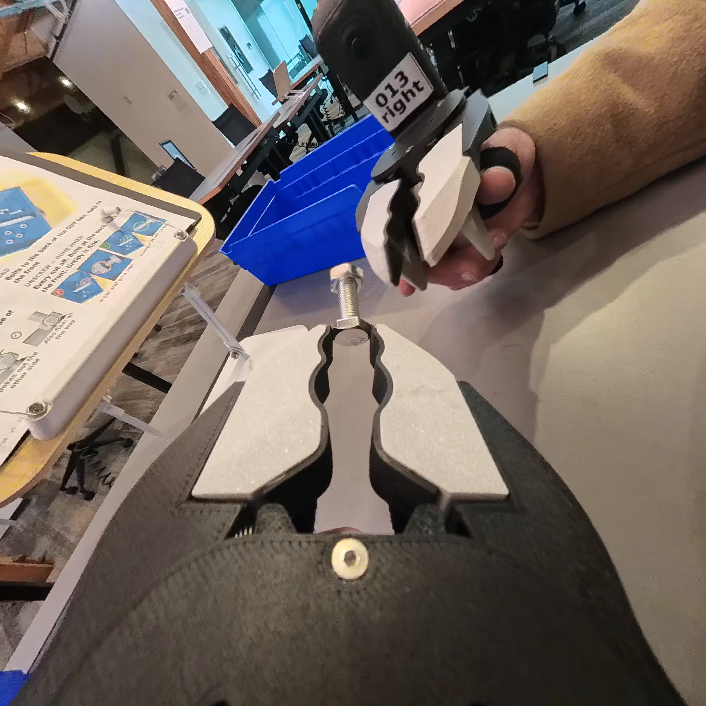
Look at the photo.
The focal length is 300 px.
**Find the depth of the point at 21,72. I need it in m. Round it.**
4.96 metres.

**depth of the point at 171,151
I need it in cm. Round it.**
278 centimetres.

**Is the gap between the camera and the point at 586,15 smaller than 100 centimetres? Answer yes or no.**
No.

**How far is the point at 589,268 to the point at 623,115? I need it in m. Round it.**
0.11 metres.

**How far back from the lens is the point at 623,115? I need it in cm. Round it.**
21 centimetres.

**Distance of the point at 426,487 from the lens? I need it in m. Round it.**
0.06 metres.

